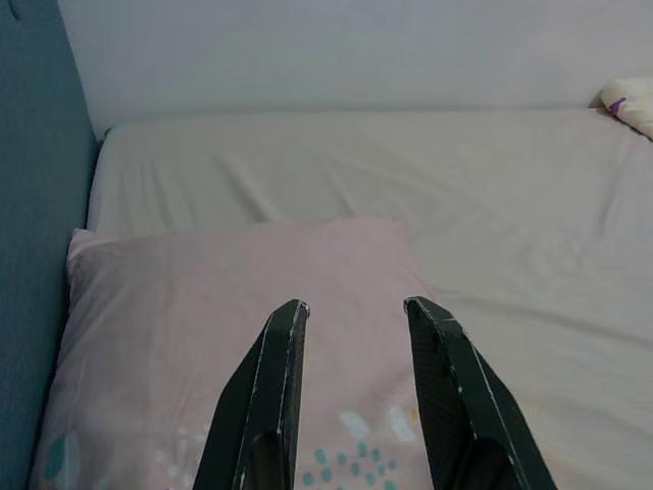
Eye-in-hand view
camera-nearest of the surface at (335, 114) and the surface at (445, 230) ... the surface at (445, 230)
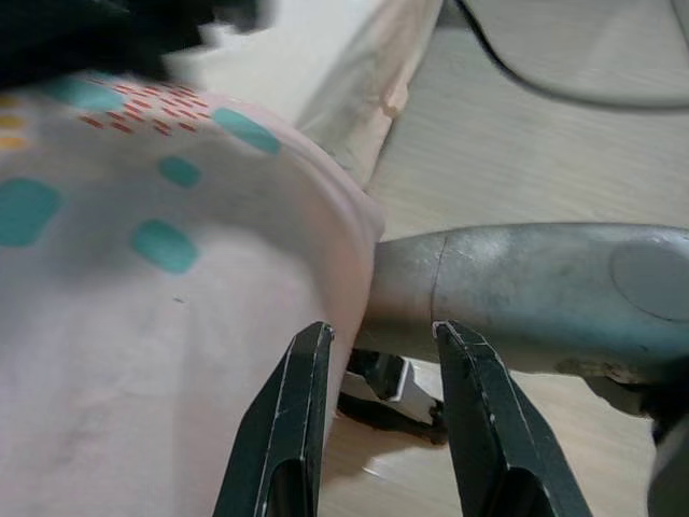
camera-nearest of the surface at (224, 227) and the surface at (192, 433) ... the surface at (192, 433)
